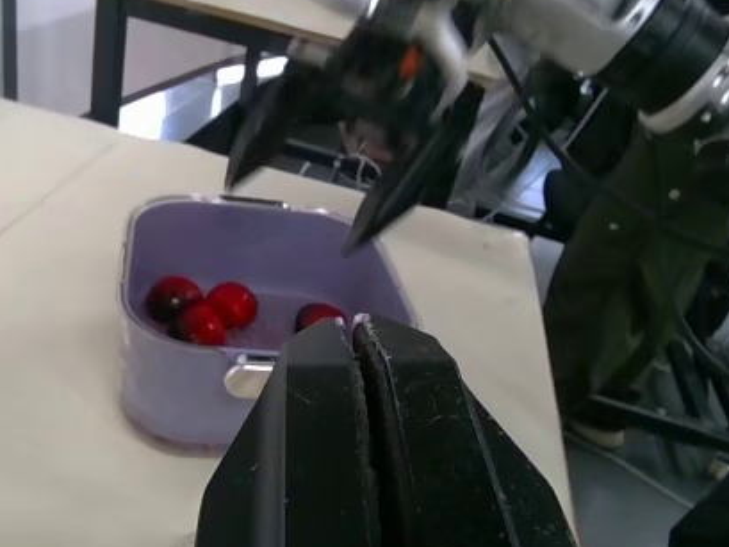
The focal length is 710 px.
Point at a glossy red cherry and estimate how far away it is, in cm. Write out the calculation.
Position in the image: (173, 291)
Edge pixels: (148, 312), (192, 281)
Span in the image = √((192 - 148)² + (312 - 281)²) = 54 px
Actual span ≈ 2.9 cm
Depth = focal length · actual span / span in the image = 710 · 2.9 / 54 = 38.1 cm
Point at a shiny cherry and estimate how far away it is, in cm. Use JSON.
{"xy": [198, 323], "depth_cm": 37.4}
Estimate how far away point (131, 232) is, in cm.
35.2
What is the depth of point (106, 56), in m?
1.205
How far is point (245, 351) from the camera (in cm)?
30.4
